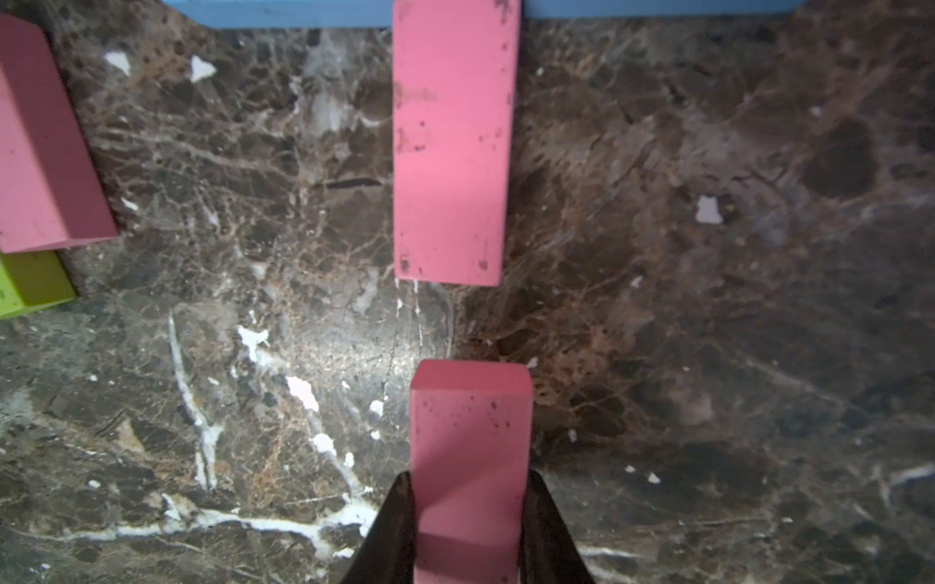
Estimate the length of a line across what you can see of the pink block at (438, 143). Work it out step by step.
True size ≈ 2.8 cm
Edges: (393, 143), (511, 143)
Apparent size = 511 - 393 = 118 px
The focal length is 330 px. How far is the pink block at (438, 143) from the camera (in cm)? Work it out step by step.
Distance from the camera = focal length · true size / apparent size = 330 · 2.8 / 118 = 7.8 cm
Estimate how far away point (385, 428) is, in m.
0.116
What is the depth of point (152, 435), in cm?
13.4
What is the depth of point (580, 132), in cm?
8.6
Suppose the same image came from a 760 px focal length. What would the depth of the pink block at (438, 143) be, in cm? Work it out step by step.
Distance from the camera = focal length · true size / apparent size = 760 · 2.8 / 118 = 18.0 cm
